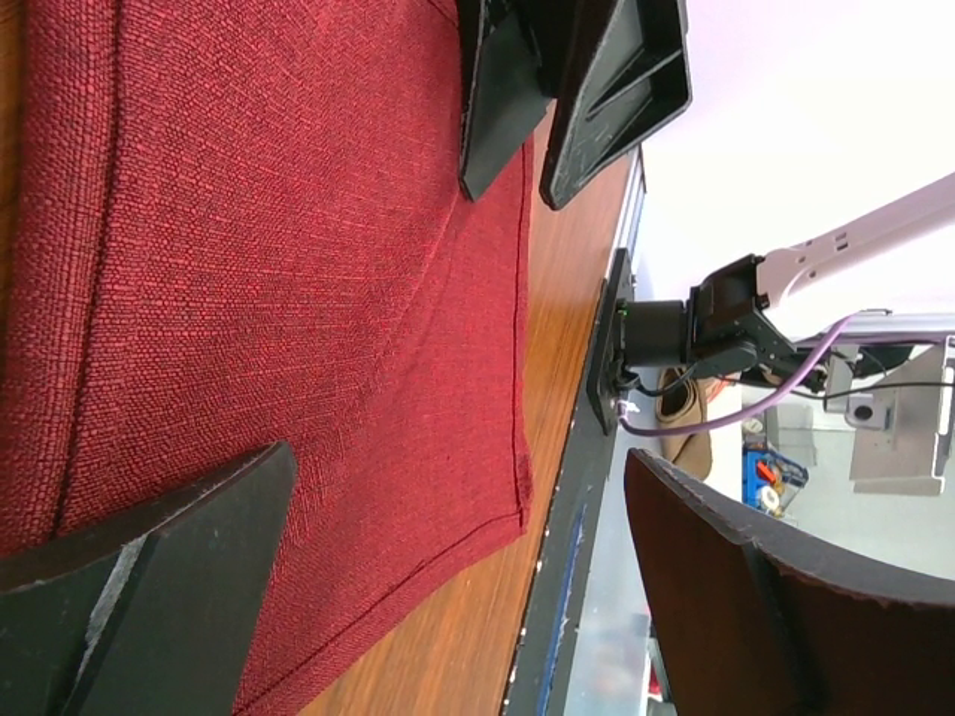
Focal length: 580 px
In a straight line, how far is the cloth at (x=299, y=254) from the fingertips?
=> 7.2 centimeters.
